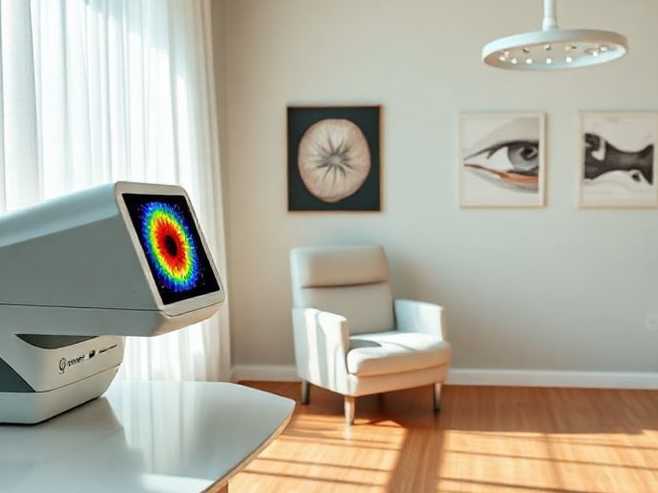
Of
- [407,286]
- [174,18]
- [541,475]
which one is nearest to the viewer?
[541,475]

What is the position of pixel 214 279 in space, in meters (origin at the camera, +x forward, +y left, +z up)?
(1.70, 0.21, -0.06)

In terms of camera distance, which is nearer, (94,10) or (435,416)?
(94,10)

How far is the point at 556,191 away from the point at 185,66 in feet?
7.30

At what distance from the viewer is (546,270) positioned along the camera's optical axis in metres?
5.28

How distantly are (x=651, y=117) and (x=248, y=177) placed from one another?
2412 millimetres

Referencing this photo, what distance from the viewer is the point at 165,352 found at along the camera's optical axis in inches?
169

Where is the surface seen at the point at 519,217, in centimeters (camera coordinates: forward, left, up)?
(528, -113, 17)

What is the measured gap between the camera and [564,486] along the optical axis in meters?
3.54

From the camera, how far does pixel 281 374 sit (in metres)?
5.59

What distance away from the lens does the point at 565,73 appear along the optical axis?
517 centimetres

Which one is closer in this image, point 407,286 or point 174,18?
point 174,18

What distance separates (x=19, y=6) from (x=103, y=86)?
0.68 metres

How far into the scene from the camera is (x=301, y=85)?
546cm

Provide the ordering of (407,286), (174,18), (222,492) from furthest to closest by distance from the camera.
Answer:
1. (407,286)
2. (174,18)
3. (222,492)

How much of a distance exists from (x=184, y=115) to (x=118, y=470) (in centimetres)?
358

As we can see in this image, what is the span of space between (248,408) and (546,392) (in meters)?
3.82

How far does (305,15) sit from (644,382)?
298cm

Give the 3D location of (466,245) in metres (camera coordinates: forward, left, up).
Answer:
(5.35, -0.82, 0.01)

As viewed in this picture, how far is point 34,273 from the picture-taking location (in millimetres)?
1484

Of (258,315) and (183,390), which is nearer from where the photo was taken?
(183,390)

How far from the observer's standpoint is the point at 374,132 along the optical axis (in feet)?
17.7

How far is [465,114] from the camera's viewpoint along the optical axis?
5273 mm
